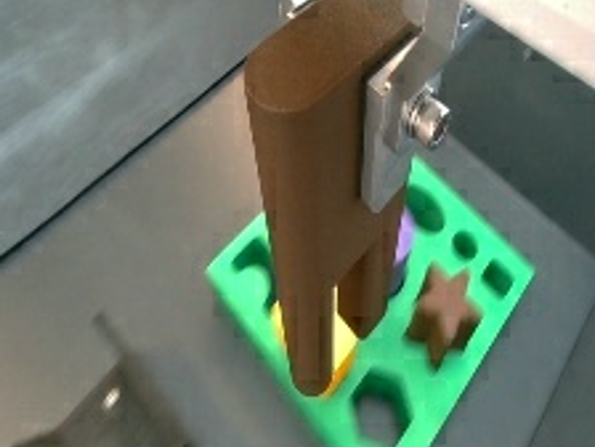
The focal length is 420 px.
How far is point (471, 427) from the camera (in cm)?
39.4
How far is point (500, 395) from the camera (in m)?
0.408
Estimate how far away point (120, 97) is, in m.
0.503
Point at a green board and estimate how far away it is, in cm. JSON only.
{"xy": [394, 371], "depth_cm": 36.4}
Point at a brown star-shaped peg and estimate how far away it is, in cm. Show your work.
Position in the image: (444, 320)
Edges: (417, 307), (475, 328)
Apparent size = sqrt((475 - 417)^2 + (328 - 307)^2) = 62 px
Physical size: about 5.0 cm
Depth = focal length * physical size / apparent size = 420 * 5.0 / 62 = 33.9 cm
